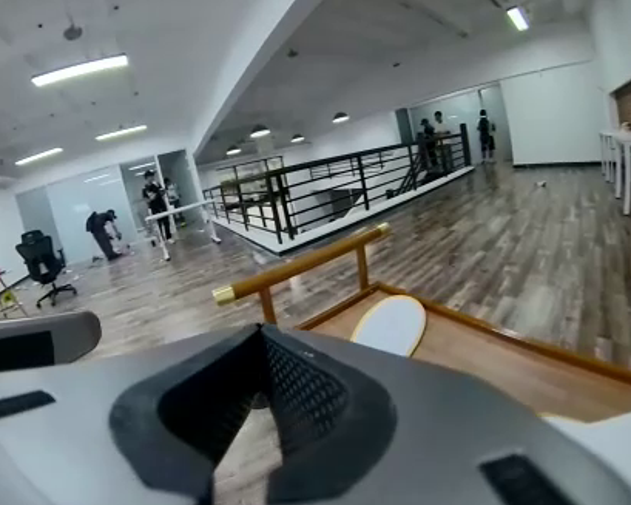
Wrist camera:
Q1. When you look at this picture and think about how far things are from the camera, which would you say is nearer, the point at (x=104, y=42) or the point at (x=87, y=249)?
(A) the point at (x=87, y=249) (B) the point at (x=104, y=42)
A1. (B)

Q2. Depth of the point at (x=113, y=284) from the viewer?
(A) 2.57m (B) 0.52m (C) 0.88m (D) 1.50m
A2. (A)

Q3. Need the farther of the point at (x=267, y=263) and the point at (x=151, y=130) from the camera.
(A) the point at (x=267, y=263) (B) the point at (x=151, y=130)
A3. (B)

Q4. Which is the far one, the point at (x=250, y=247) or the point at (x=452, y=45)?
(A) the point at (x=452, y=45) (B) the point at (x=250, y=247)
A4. (A)

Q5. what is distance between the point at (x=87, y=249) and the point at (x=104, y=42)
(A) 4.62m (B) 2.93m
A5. (A)

